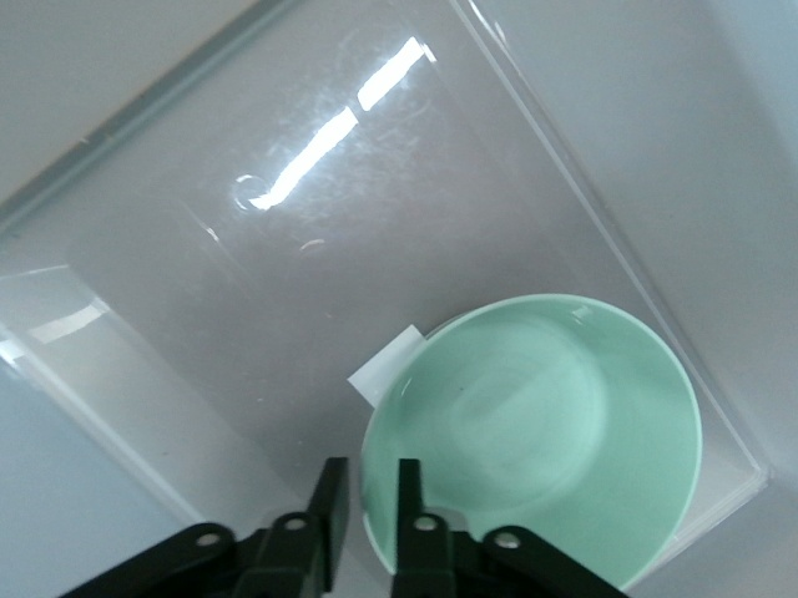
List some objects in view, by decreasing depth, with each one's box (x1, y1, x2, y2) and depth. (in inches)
green bowl: [362, 295, 702, 588], 8.2 in
white paper piece: [348, 325, 426, 407], 7.7 in
clear plastic bin: [0, 0, 767, 562], 7.2 in

